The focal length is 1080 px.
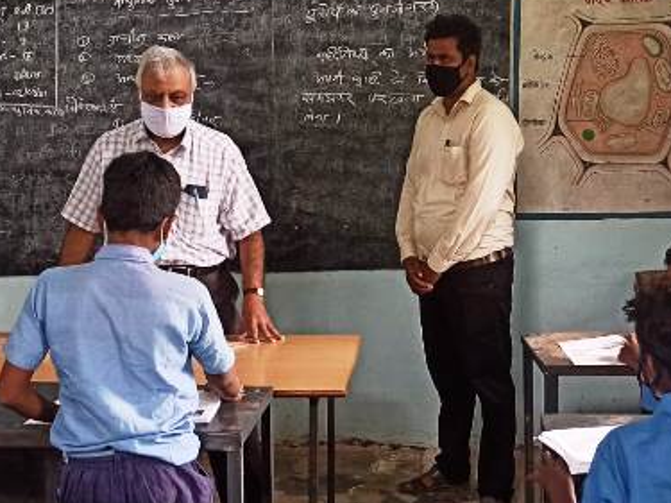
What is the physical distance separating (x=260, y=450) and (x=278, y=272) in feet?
5.34

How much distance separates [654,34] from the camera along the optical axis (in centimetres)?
431

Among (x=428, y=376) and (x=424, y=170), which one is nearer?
(x=424, y=170)

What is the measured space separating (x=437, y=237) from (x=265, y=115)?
110 centimetres

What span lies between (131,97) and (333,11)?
914 mm

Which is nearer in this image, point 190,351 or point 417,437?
point 190,351

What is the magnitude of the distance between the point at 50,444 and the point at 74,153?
2.47 meters

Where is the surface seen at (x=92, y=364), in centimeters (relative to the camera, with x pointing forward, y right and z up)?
(213, -48, -22)

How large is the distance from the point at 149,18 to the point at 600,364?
2.50 m

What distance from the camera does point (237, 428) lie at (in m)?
2.31

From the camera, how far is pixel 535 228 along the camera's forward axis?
4489 mm

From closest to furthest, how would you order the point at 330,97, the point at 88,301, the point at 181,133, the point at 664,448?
1. the point at 664,448
2. the point at 88,301
3. the point at 181,133
4. the point at 330,97

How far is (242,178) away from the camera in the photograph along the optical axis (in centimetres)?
344

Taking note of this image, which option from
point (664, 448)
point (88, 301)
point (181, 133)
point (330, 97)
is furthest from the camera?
point (330, 97)

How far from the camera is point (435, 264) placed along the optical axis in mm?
3621

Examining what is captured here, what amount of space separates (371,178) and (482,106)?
0.95 meters

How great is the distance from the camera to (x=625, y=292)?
452cm

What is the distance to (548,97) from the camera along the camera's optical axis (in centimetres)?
438

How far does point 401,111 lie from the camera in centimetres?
445

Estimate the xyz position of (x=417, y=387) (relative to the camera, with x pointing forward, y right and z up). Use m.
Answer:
(4.65, 0.35, -0.58)

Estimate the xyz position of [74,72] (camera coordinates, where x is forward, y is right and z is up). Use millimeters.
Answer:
(4511, -1092, 748)

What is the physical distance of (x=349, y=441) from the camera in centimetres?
469

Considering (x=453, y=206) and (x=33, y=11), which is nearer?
(x=453, y=206)
